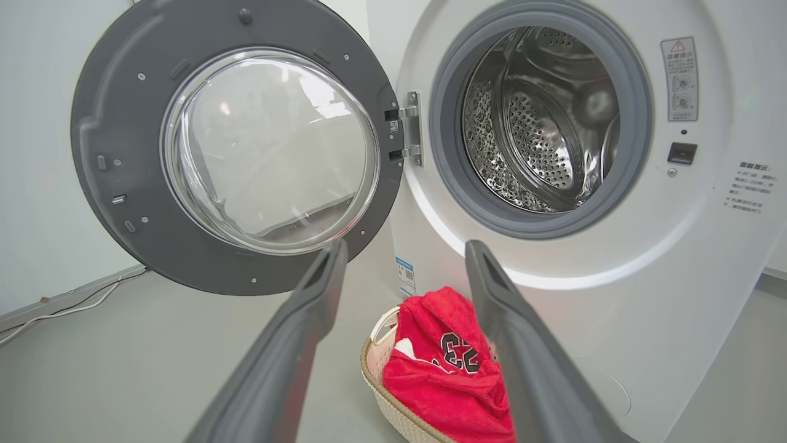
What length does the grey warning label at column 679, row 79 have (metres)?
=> Probably 0.082 m.
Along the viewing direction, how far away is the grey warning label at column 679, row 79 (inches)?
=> 11.6 in from the camera.
